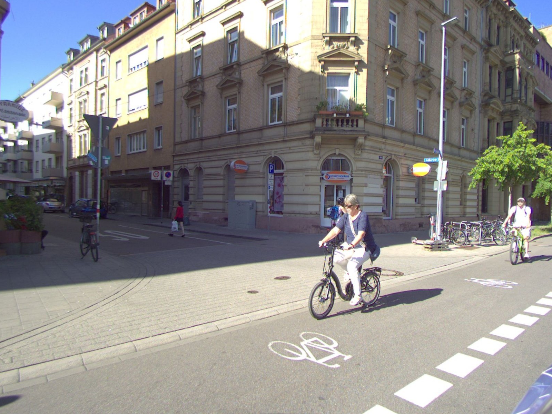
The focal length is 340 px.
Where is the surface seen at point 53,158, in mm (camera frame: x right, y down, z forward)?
(-26808, -5629, 41456)

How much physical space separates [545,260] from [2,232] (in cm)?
1485

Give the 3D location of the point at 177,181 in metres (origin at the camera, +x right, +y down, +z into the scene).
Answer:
(-6.86, -1.69, 23.78)

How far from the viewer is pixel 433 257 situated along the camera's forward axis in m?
10.2

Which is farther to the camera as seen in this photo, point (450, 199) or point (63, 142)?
point (63, 142)

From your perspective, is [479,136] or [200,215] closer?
[200,215]

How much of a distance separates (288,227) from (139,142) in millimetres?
18862

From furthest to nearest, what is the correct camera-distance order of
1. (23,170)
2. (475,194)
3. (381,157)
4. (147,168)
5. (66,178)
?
(23,170) > (66,178) > (147,168) > (475,194) > (381,157)

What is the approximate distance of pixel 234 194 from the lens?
2036cm

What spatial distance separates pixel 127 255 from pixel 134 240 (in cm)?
370

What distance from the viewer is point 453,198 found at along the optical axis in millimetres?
21841

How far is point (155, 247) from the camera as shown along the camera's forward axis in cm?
1150

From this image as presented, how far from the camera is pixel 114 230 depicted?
16.5 meters

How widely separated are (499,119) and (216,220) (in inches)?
894

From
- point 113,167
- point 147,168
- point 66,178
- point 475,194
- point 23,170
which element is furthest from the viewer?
point 23,170

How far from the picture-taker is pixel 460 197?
2243 centimetres

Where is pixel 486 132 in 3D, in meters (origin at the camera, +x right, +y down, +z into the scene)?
(15.45, -5.26, 24.91)

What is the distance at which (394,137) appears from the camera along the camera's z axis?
1748cm

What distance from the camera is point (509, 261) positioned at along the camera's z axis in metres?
9.73

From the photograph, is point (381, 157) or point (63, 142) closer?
point (381, 157)

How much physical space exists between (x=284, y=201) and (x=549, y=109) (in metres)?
38.4

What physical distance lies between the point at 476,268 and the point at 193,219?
17128mm

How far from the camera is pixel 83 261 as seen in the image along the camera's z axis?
332 inches
